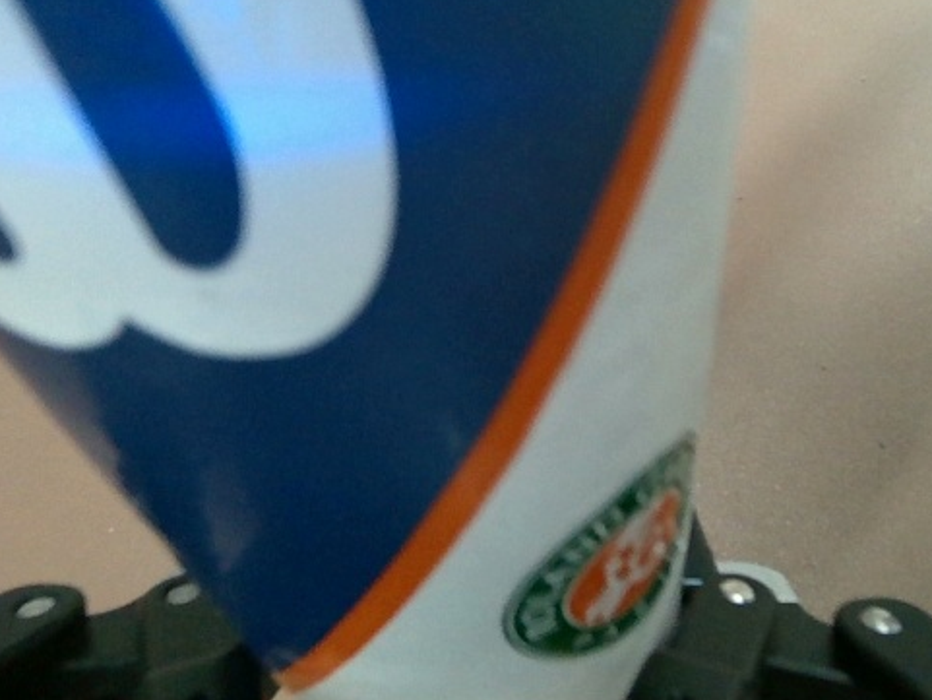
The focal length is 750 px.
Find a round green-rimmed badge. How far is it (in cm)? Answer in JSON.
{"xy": [603, 557], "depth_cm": 8.3}
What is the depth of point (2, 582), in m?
0.197
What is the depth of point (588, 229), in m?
0.072
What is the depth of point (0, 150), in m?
0.062
